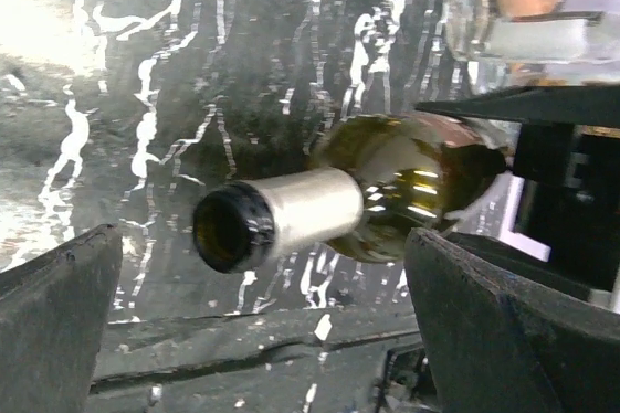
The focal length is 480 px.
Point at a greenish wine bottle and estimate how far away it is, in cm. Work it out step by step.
Position in the image: (402, 171)
Edges: (345, 122), (354, 258)
Size in pixels = √((354 - 345)² + (258 - 122)²) = 136 px
Actual size ≈ 6.3 cm
Depth = focal length × actual size / size in pixels = 480 × 6.3 / 136 = 22.2 cm
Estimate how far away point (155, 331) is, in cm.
25.3
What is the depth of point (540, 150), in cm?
29.9
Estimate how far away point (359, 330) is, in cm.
43.2
